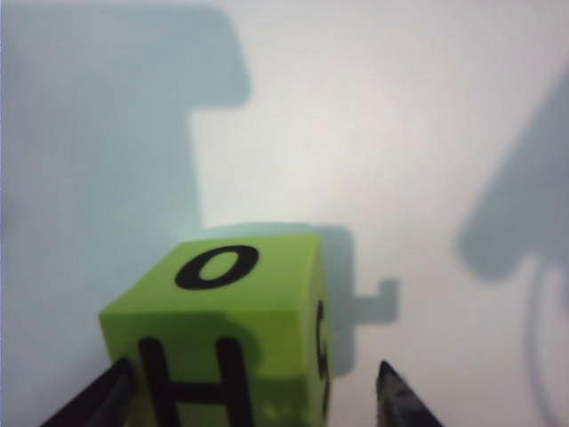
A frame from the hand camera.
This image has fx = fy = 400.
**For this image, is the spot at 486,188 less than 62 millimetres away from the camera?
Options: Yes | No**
No

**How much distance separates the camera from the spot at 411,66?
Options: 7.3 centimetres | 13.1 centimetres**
13.1 centimetres

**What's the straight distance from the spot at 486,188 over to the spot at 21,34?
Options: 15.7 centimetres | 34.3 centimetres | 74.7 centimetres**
15.7 centimetres

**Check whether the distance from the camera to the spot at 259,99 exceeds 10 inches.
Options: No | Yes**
No

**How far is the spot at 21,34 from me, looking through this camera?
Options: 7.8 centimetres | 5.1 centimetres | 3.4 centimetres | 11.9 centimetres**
11.9 centimetres

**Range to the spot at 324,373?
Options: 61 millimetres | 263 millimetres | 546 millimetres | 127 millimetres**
127 millimetres

